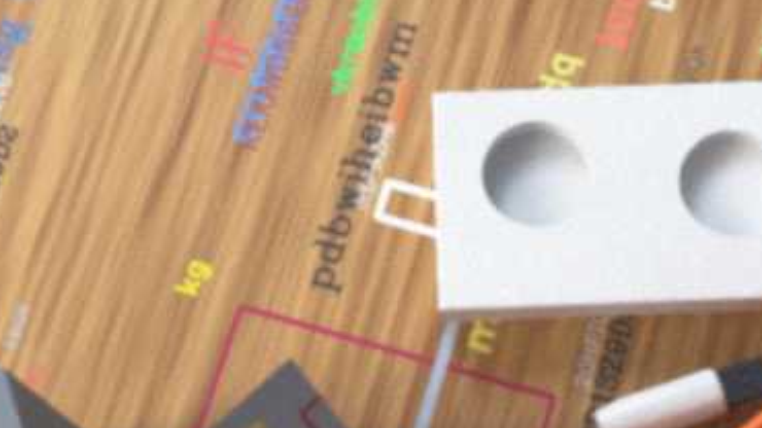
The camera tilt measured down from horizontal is 74 deg.
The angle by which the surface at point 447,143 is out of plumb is 89 deg.
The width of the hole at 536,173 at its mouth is 2.6 cm.
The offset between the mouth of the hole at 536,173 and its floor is 0.7 cm.
